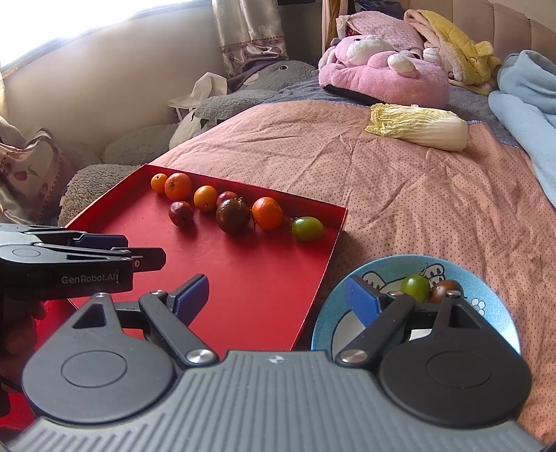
For which would a laser rangefinder at the camera measure a longer light flight time: the green tomato at (305, 228) or the pink plush? the pink plush
Which of the pink plush or the green tomato at (305, 228) could the wrist camera touch with a longer straight move? the pink plush
